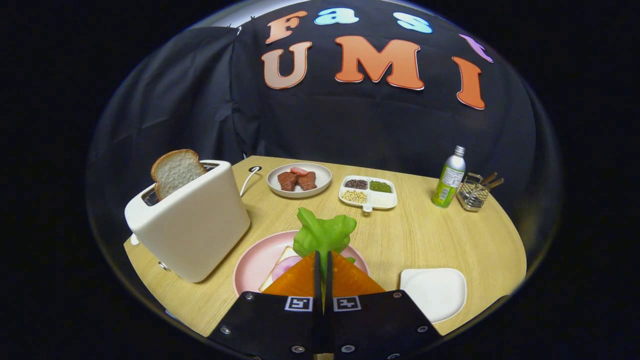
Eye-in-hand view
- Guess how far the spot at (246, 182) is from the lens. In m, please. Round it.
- About 0.47 m
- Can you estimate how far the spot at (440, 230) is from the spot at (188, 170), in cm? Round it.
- About 54 cm
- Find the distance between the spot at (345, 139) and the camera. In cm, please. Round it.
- About 72 cm
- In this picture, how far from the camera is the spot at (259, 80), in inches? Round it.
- About 27 in
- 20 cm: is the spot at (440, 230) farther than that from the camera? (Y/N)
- Y
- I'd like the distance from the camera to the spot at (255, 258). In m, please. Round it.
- About 0.24 m
